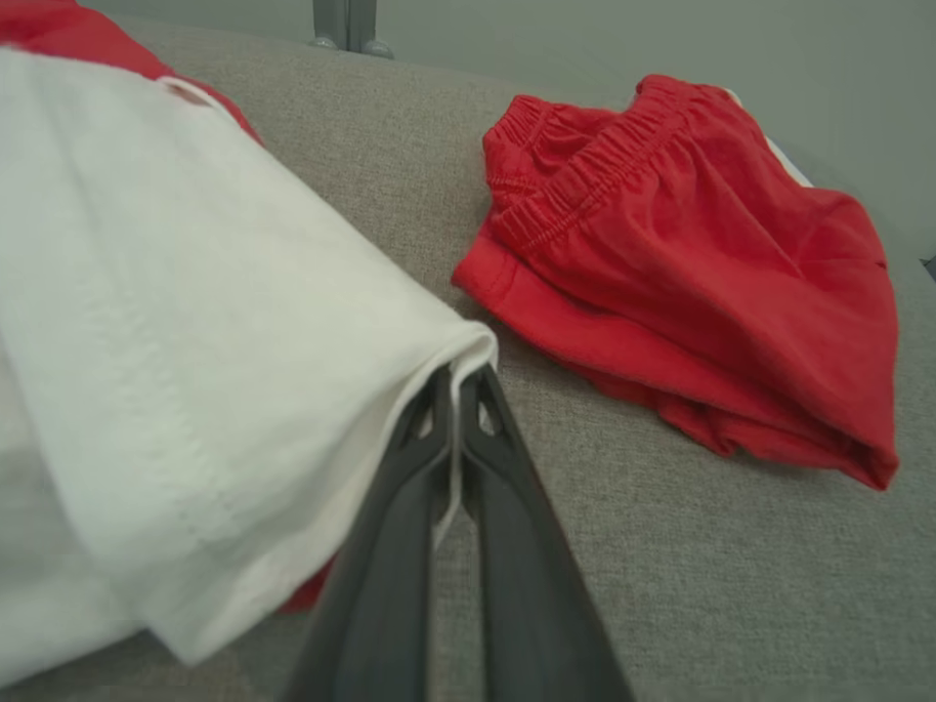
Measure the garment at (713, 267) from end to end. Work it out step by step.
Actual size ≈ 14.7 cm
Opposite edges: (484, 144), (893, 364)
Apparent size = √((893 − 484)² + (364 − 144)²) = 464 px
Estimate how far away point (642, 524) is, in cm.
14.6
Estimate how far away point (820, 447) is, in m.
0.151
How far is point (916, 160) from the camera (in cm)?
57.6
